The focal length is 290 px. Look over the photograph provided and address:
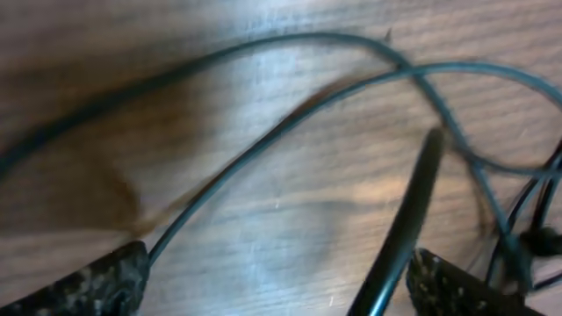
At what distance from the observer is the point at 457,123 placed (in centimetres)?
13.3

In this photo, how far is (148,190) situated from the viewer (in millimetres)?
103

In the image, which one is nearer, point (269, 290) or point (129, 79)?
point (129, 79)

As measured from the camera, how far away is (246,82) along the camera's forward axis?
0.102 metres

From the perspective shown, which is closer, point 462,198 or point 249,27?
point 249,27

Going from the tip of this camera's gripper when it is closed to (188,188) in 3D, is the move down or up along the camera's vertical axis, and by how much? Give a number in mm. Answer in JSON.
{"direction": "up", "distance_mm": 23}

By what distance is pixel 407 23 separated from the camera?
112 millimetres

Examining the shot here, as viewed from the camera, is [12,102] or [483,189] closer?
[12,102]

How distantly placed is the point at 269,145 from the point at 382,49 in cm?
5.8

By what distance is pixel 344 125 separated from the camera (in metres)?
0.117

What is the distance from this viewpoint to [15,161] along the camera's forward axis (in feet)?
0.293

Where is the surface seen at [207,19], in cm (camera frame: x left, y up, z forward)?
(2.4, 4.5, 9.3)

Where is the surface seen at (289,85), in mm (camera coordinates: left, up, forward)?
(-3, 27, 106)

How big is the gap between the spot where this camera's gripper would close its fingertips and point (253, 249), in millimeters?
30

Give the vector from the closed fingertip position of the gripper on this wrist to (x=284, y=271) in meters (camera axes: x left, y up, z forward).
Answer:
(-0.002, -0.018, 0.035)

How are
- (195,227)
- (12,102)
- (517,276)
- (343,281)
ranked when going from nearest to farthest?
(12,102)
(195,227)
(343,281)
(517,276)

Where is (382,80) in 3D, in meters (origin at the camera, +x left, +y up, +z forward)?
(-0.041, 0.032, 0.116)

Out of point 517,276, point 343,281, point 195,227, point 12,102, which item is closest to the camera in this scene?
point 12,102

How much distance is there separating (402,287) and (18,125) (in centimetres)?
18.2

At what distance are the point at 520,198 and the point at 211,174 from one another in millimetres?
172

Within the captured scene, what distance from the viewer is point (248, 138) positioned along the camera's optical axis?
0.354ft

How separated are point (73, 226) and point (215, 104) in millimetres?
66

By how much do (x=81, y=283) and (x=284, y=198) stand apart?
0.073m

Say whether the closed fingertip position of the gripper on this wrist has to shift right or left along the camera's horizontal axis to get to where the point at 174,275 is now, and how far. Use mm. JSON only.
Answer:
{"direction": "left", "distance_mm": 43}

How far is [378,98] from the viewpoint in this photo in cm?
11.8

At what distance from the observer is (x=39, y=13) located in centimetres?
8.1
